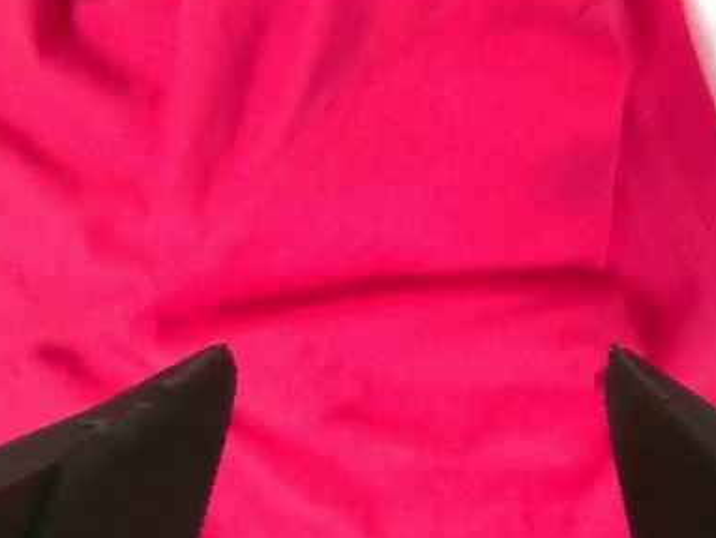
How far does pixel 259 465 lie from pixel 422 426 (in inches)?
2.83

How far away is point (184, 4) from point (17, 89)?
2.83 inches

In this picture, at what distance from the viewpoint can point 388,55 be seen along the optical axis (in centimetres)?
22.1

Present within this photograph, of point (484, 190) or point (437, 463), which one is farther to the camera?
point (437, 463)

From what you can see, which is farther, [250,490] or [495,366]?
[250,490]

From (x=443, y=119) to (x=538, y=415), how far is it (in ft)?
0.35

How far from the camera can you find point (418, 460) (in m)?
0.27

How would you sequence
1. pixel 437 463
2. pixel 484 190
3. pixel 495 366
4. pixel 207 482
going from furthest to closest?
1. pixel 437 463
2. pixel 495 366
3. pixel 484 190
4. pixel 207 482

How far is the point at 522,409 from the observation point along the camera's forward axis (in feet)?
0.82

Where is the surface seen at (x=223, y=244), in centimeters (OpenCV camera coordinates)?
(-4.5, -0.8, 26.1)

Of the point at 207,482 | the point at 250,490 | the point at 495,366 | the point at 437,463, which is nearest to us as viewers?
the point at 207,482

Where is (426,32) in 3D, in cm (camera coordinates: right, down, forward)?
(2.0, -7.0, 21.6)

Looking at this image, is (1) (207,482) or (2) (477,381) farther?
(2) (477,381)

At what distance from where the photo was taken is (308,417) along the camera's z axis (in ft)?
0.92

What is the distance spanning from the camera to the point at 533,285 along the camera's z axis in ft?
0.77

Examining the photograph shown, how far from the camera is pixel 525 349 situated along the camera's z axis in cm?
24.2

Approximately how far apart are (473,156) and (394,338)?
70mm

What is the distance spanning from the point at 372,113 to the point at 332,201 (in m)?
0.03

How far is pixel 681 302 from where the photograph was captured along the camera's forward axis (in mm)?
223

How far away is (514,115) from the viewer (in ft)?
0.71

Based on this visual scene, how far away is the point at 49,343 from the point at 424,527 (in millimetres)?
165

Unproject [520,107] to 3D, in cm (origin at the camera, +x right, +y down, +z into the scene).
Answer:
(4.8, -4.8, 21.5)

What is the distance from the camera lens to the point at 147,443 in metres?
0.12
